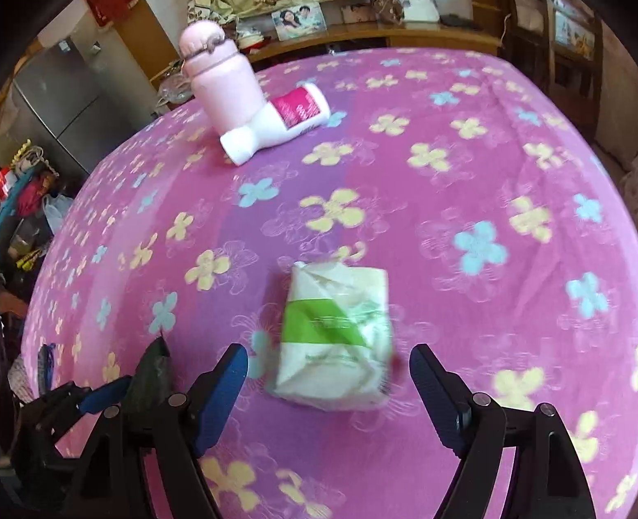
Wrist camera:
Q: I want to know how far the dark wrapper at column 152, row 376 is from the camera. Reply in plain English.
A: 12.6 cm from the camera.
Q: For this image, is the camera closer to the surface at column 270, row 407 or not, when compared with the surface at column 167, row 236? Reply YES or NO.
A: YES
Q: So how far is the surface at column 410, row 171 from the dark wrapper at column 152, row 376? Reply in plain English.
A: Just about 23.9 cm.
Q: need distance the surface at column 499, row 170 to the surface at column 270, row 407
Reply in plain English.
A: My estimate is 24.2 cm.
